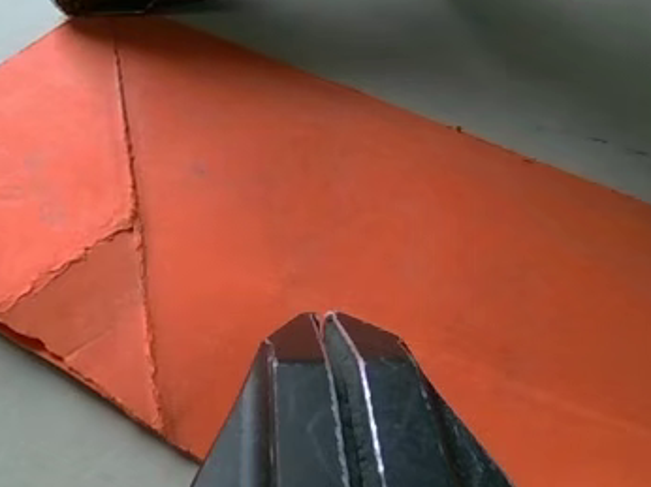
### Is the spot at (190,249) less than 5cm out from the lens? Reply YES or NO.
NO

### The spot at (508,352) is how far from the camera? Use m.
0.102

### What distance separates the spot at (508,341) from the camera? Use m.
0.104

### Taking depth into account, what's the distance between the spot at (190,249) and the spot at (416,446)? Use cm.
5.4

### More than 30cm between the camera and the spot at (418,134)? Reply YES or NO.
NO

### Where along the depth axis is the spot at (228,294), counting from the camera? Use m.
0.103

